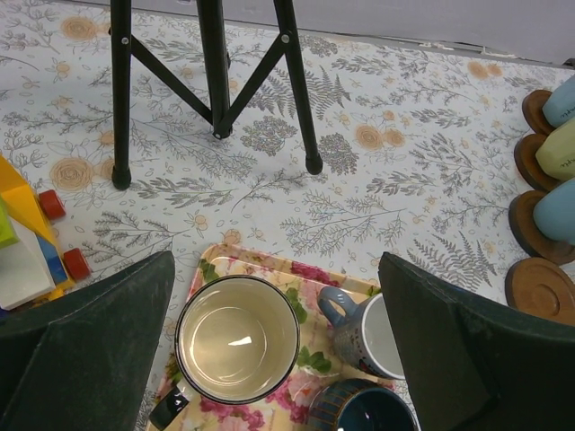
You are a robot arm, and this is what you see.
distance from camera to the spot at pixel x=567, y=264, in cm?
48.0
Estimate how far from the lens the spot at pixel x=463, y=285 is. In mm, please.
423
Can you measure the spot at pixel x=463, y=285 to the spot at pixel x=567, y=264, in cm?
18.4
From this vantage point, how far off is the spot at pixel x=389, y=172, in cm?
46.2
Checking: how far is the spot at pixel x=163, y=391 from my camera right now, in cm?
29.8
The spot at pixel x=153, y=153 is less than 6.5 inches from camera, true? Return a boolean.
false
